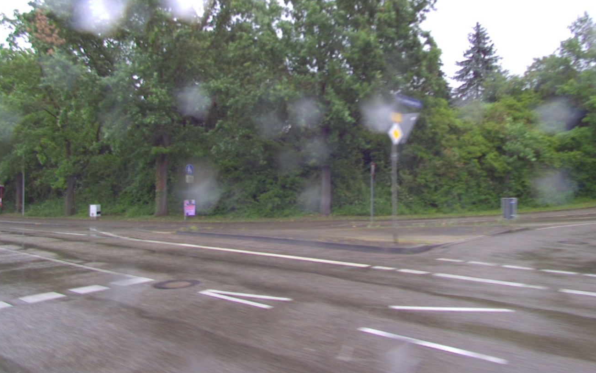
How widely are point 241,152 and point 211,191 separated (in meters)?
3.19

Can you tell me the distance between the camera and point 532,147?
2639 centimetres

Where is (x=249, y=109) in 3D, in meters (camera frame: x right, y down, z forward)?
(-2.52, -3.86, 23.81)

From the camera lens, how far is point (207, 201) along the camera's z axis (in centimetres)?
2954

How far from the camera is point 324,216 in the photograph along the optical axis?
84.0ft

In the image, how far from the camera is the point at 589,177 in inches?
1147

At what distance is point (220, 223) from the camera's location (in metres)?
27.2

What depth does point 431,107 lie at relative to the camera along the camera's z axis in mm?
27439

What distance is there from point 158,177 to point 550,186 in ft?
82.3

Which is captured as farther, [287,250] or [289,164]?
[289,164]

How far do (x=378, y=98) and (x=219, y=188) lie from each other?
43.3 feet

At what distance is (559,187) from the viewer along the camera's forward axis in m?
30.1

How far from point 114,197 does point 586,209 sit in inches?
1294

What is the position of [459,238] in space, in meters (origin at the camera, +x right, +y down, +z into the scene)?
(5.09, 1.57, 14.28)

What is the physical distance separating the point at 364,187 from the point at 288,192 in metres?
4.54

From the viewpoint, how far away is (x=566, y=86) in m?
30.5

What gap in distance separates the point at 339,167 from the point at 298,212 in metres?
3.48

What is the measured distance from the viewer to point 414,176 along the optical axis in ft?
90.6

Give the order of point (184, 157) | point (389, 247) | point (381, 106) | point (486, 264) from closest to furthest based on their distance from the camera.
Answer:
point (486, 264)
point (389, 247)
point (381, 106)
point (184, 157)

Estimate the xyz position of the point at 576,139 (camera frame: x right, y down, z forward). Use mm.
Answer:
(17761, -2900, 28693)

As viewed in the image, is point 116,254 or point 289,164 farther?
point 289,164

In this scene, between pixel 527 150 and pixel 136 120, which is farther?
pixel 527 150

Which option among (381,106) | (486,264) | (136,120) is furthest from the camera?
(136,120)
